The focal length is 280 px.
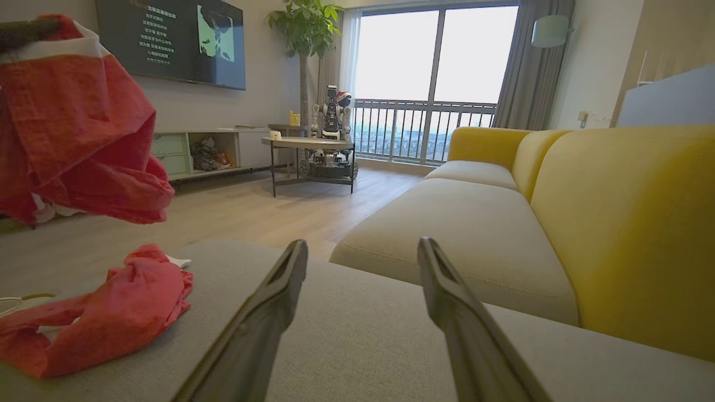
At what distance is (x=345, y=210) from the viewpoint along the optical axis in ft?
6.923

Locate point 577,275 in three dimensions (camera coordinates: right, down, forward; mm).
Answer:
(496, 118, 610)

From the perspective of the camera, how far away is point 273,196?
231.2 centimetres

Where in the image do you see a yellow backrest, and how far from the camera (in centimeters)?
(614, 223), 52.1 centimeters

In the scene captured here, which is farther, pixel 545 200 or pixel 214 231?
pixel 214 231

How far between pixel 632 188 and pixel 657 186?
59mm

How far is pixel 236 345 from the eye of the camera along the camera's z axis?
0.219 ft

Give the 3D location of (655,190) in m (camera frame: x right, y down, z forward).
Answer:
(0.493, -0.054, 0.435)

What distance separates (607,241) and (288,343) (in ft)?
2.033

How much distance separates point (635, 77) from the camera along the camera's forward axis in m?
1.300

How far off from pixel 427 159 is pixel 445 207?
3180 millimetres

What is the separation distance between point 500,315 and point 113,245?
1.692 m

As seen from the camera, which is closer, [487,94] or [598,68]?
[598,68]

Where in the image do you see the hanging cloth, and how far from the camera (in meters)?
(79, 128), 0.247 meters

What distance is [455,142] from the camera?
2752 mm

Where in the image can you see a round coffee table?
(307, 146)

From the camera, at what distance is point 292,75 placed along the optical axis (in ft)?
11.543

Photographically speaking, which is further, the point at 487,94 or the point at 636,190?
the point at 487,94

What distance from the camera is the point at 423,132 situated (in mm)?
3906

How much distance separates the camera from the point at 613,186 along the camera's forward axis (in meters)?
0.569
